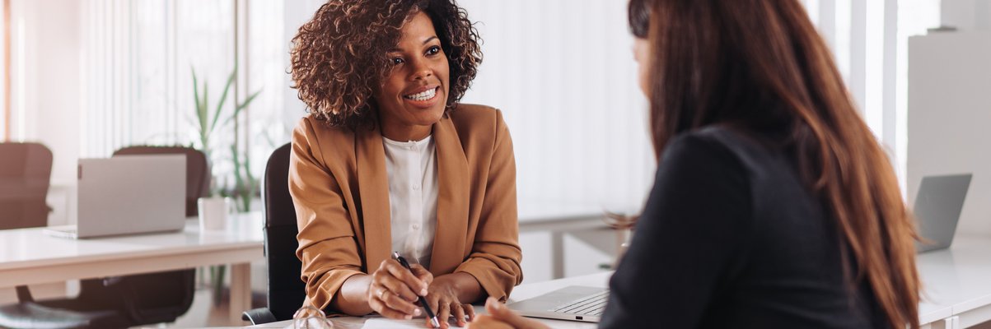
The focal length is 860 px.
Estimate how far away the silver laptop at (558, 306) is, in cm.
150.6
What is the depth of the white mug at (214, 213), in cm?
292.0
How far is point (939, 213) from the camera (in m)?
2.293
